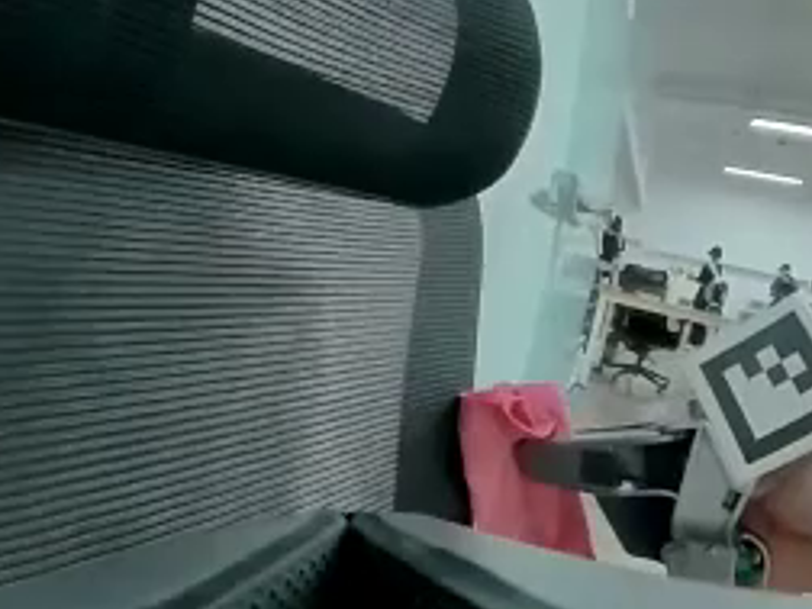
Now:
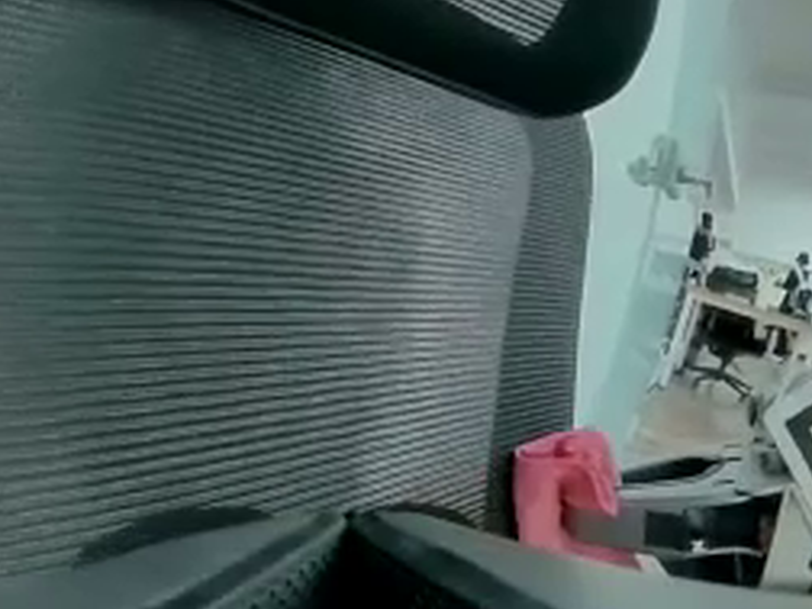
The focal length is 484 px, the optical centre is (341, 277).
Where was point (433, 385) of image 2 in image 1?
[335, 456]
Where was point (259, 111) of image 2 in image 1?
[128, 220]
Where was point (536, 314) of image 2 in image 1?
[434, 373]
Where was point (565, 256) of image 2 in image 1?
[461, 312]
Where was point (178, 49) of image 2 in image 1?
[39, 165]
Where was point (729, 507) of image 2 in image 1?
moved
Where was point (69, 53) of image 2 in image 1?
out of view
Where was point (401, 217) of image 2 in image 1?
[287, 313]
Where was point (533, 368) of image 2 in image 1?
[433, 427]
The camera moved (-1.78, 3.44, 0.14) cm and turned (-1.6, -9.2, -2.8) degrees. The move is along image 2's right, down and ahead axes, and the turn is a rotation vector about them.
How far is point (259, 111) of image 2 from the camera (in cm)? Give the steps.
In image 1: (128, 220)
Lens distortion: too large to triangulate
Depth ≈ 17.8 cm
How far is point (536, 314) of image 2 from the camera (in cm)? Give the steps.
In image 1: (434, 373)
Lens distortion: small
Without the rotation = (434, 373) rotated by (1.6, 9.2, 2.8) degrees = (512, 369)
Parallax in y = 369 - 314 = 55 px
Pixels from centre = 369 - 277 = 92 px
Depth = (focal length · move down - pixels from centre · move ahead) / parallax = (484 · 3.44 - 92 · 0.14) / 55 = (1664.96 - 12.88) / 55 = 1652.08 / 55 = 30.0 cm
